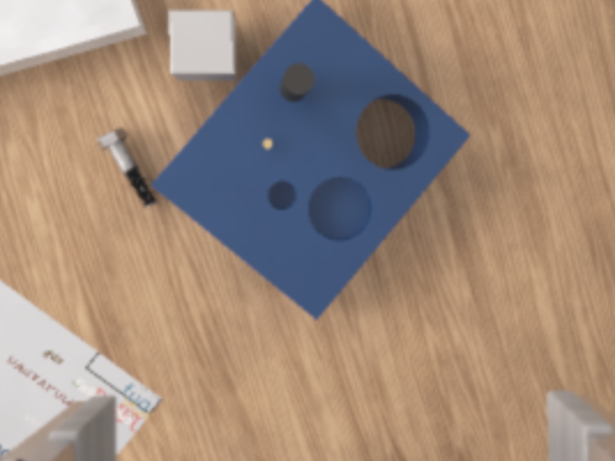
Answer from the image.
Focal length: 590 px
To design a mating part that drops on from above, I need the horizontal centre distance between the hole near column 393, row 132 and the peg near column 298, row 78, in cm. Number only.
7.6
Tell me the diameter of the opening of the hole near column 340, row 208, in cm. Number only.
4.5
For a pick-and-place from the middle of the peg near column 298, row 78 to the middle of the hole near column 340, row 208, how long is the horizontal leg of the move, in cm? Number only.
8.9
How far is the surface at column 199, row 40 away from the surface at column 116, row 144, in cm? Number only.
9.4
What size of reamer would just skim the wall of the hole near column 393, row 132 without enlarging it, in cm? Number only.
5.3
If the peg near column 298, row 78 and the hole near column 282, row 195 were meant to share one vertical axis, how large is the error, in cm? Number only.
7.3
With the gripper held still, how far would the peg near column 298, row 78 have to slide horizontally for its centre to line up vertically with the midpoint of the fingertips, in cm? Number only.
11.4
